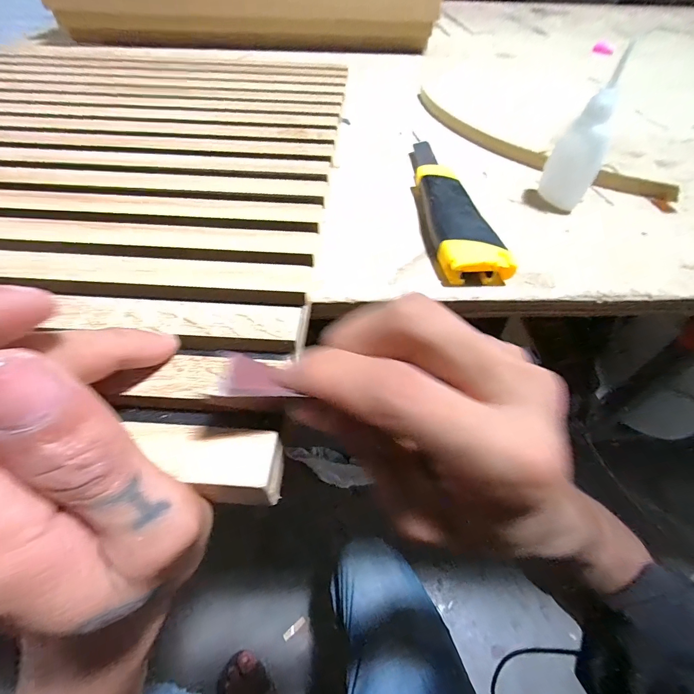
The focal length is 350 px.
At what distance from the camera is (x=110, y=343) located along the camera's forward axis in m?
0.120

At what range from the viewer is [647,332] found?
0.714ft

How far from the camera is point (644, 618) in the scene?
0.235m

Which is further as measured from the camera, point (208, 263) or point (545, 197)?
point (545, 197)

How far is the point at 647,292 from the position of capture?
205mm

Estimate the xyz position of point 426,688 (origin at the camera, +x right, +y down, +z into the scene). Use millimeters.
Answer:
(106, 453, 468)

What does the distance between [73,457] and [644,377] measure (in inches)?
11.80

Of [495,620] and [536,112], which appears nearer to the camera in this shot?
[536,112]

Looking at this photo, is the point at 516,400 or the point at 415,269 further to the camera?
the point at 415,269

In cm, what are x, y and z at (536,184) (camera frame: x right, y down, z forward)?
(15.3, -13.1, 28.5)

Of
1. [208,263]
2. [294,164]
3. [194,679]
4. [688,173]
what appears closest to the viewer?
[208,263]

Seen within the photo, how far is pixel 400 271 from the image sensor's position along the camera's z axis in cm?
21.9

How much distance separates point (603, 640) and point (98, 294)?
379mm

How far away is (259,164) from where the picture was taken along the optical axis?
0.265m

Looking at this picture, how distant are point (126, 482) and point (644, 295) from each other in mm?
264

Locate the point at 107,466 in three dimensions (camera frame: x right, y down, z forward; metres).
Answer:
(-0.060, 0.030, 0.089)

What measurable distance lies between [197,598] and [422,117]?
98.0cm

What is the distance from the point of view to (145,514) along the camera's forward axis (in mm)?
95

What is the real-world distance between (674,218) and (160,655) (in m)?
1.050

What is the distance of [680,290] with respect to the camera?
21.0cm

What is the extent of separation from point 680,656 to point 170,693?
44.6cm

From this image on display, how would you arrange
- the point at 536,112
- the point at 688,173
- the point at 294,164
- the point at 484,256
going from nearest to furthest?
the point at 484,256
the point at 294,164
the point at 688,173
the point at 536,112

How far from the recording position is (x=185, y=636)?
29.11 inches
